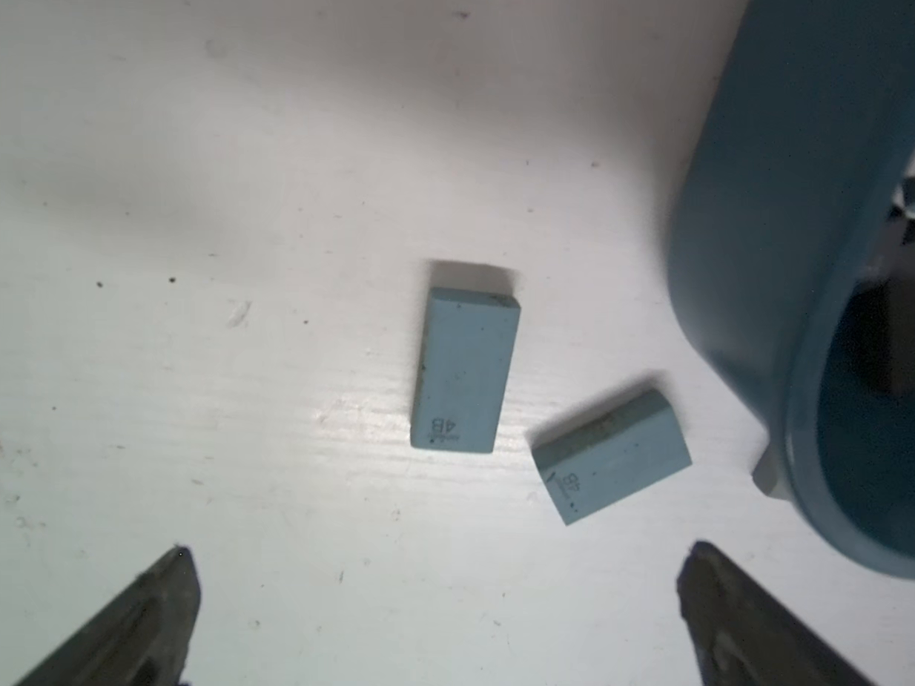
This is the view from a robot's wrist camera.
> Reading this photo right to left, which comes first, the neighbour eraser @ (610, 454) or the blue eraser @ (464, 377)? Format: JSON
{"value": "the neighbour eraser"}
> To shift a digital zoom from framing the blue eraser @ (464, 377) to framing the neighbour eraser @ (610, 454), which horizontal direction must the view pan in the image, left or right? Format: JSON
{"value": "right"}
